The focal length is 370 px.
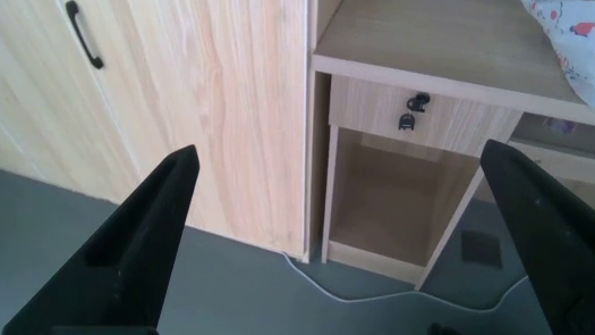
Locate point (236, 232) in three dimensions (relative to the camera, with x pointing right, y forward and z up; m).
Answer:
(-0.170, 1.035, -0.181)

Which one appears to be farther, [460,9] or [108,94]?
[108,94]

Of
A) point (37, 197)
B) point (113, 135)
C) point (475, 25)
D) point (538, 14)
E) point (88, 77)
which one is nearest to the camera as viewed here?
point (538, 14)

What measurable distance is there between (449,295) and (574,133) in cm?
59.2

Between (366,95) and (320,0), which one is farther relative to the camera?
(366,95)

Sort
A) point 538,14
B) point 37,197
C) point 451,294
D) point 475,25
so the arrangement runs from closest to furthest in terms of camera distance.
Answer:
point 538,14 → point 475,25 → point 451,294 → point 37,197

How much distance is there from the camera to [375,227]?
1021mm

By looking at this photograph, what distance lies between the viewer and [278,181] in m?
0.81

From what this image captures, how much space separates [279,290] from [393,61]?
28.69 inches

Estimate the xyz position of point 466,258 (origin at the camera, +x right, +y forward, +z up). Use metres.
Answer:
(0.494, 1.074, -0.266)

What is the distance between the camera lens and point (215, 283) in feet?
3.48

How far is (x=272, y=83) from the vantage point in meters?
0.62

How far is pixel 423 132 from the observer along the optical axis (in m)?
0.61

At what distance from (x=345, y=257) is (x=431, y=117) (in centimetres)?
56.7

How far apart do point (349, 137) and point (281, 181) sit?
0.627ft

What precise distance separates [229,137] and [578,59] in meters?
0.58

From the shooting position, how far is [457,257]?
3.537 ft

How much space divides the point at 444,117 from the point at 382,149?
23.95 inches

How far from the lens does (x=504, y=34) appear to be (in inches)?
23.57

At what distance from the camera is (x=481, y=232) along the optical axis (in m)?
1.12

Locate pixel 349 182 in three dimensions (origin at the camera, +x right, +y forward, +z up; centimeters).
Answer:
(15.6, 111.0, -4.6)

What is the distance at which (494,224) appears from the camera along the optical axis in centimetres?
113.9

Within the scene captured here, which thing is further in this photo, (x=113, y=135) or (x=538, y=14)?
(x=113, y=135)
